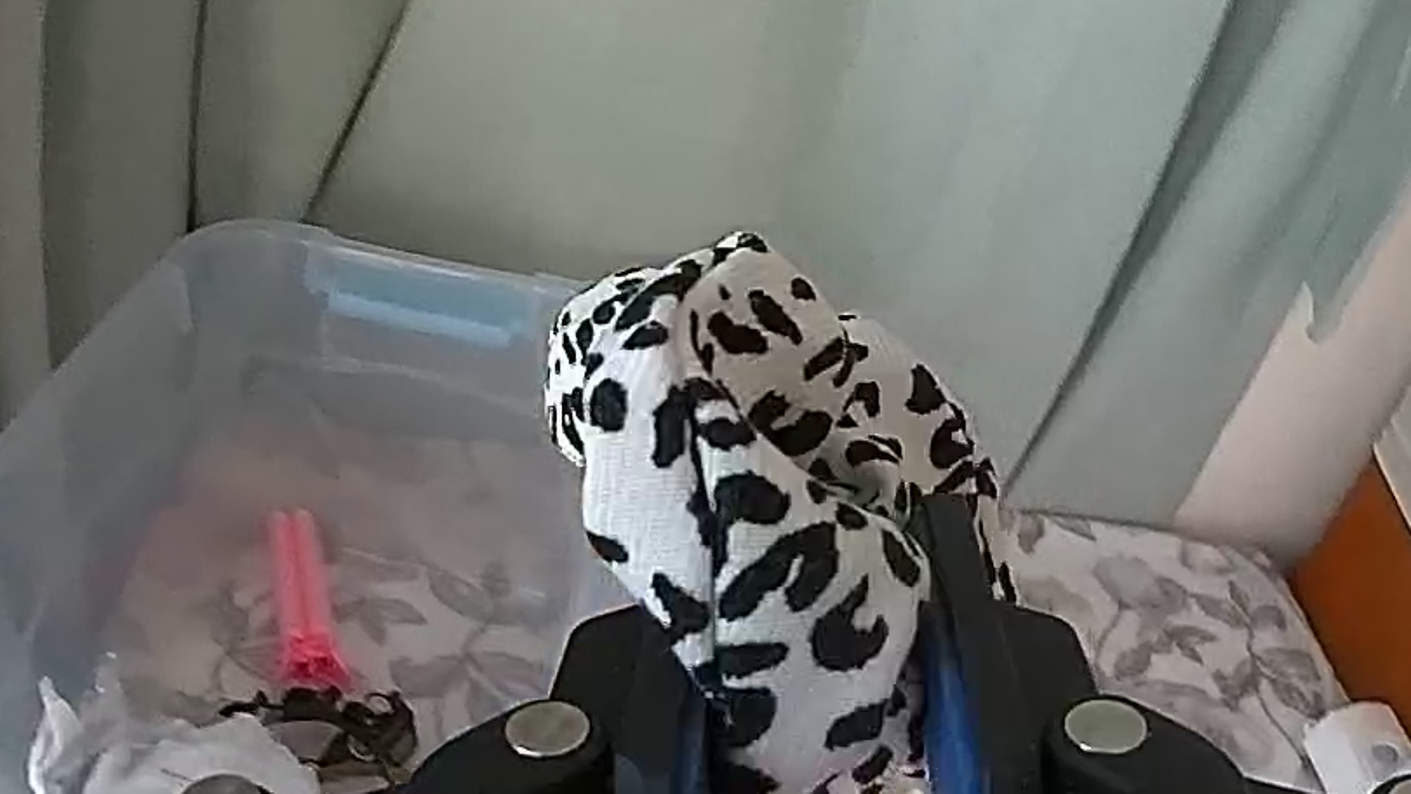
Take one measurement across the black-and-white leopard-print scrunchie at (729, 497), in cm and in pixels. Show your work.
Real size ≈ 5.7 cm
Opposite edges: (700, 253), (889, 775)
Size in pixels = √((889 − 700)² + (775 − 253)²) = 555 px
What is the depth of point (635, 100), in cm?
44.7
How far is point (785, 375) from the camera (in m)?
0.114
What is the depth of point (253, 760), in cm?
26.3
